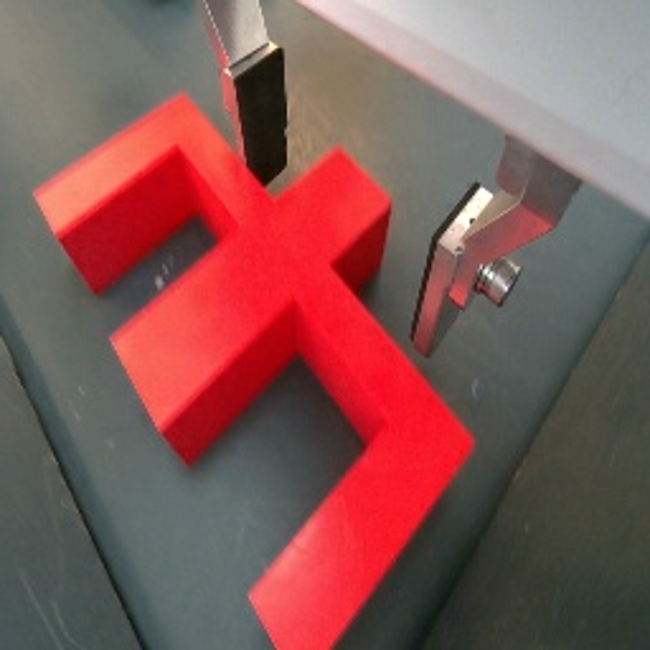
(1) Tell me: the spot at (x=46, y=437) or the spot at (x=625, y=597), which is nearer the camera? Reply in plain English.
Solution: The spot at (x=625, y=597) is the nearer one.
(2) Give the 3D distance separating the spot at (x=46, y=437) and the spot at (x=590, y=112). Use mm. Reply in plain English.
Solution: That's roughly 166 millimetres.
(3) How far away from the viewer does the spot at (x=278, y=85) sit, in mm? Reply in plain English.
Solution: Around 161 millimetres.
